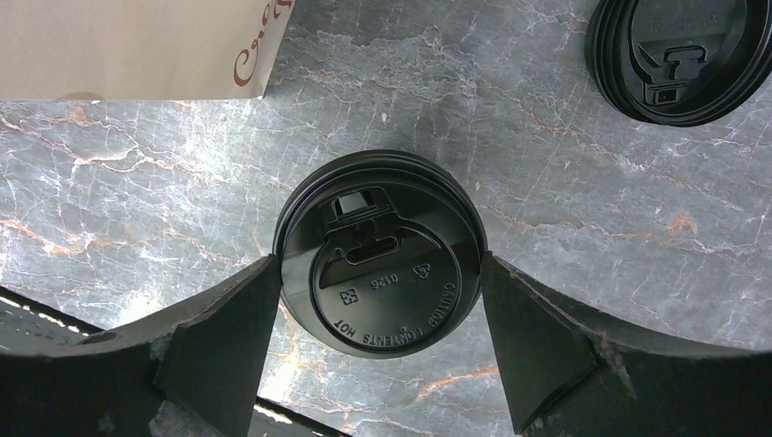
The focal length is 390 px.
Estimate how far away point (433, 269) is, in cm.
14.7
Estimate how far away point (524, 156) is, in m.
0.246
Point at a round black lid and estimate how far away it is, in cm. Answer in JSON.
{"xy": [381, 245], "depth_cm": 14.3}
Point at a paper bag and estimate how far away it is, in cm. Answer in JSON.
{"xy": [86, 49], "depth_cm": 8.6}
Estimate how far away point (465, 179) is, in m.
0.249
